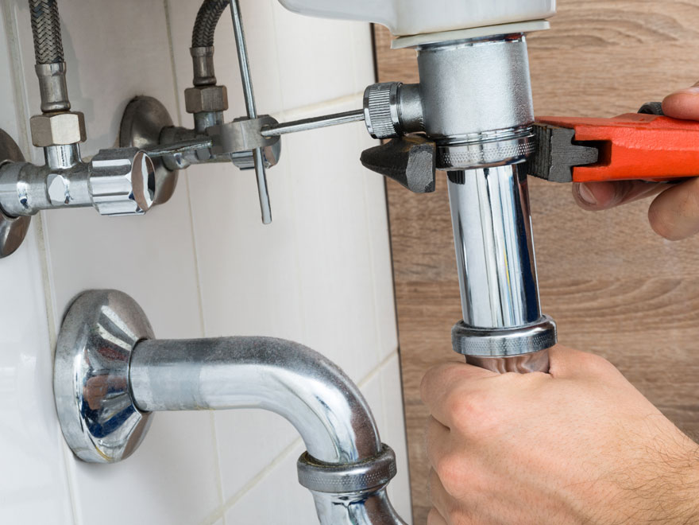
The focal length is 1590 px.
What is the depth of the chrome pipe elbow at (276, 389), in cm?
66.7
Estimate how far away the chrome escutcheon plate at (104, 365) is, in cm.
68.3
